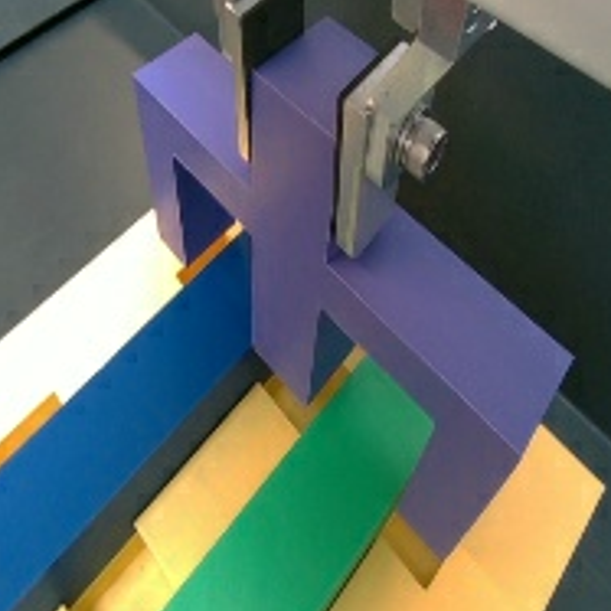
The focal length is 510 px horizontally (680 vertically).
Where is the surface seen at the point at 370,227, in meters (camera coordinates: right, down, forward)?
(0.017, -0.016, 0.137)

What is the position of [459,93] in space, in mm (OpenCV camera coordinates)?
(85, -88, 282)

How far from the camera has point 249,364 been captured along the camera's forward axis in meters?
0.223

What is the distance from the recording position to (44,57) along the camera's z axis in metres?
0.403

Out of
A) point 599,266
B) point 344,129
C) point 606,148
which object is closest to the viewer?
point 344,129

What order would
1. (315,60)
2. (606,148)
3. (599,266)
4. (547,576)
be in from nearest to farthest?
(315,60)
(547,576)
(606,148)
(599,266)

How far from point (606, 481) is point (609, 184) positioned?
12.1cm

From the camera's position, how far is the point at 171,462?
8.23 inches

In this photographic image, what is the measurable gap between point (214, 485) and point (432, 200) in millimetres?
189

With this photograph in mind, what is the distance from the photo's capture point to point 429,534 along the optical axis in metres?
0.180

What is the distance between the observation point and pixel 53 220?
335 millimetres

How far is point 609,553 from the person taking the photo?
265mm

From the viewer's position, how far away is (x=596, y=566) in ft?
0.860

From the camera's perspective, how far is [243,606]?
172 mm

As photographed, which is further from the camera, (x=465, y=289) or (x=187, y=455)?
(x=187, y=455)

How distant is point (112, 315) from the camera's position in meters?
0.247

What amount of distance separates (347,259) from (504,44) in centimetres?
16.2

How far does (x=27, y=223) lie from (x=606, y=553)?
371 millimetres

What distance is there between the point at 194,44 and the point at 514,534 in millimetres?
195

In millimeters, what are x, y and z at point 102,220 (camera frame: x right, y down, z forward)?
(-137, -43, 337)

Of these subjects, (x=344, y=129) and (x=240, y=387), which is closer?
(x=344, y=129)

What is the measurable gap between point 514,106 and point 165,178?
7.06 inches

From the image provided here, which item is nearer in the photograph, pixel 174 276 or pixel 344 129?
pixel 344 129
